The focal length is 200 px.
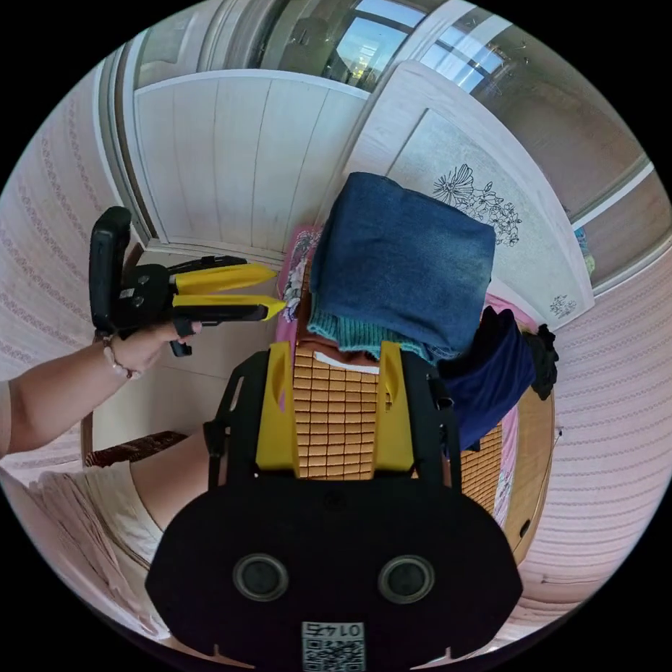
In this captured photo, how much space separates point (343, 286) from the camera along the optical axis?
0.850 ft

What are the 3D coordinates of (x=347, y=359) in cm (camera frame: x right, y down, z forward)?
(1.9, 3.9, 33.3)

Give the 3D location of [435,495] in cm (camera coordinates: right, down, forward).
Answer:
(2.8, 4.4, 4.2)

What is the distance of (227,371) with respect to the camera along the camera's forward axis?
0.851 meters

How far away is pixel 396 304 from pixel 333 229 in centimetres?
13.6

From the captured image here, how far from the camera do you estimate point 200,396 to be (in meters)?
0.794

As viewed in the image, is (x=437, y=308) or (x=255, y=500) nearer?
(x=255, y=500)

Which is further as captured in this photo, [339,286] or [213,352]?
[213,352]

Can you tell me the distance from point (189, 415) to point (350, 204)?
103.2cm

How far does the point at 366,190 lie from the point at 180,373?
101.5 cm

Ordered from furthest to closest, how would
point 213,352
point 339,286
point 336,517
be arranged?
1. point 213,352
2. point 339,286
3. point 336,517

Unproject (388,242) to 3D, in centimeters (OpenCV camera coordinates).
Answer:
(7.6, -13.5, 27.1)

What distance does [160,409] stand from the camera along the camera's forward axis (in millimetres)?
717

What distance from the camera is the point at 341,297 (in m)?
0.259

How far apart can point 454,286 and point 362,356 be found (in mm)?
193

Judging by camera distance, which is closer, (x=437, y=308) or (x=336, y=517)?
(x=336, y=517)

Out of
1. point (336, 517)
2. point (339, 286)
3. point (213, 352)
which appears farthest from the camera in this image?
point (213, 352)

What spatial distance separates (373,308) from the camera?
26.3cm

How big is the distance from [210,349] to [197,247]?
1.984ft

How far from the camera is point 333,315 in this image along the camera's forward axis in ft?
1.026

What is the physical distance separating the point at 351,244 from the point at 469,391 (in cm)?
31.4

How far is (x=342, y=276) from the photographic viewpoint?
26.0 cm

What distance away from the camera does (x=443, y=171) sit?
0.382 meters
